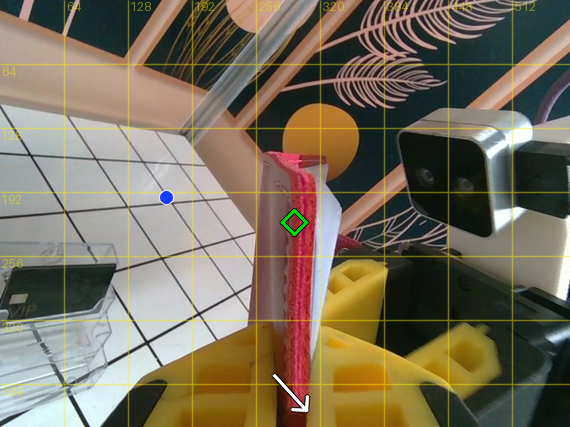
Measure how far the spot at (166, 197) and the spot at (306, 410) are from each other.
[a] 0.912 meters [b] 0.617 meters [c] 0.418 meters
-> [b]
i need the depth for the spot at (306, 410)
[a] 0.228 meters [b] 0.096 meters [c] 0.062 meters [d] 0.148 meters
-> [c]
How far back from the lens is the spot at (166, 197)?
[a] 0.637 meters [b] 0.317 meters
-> [a]
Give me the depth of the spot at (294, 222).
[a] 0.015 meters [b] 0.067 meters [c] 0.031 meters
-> [b]
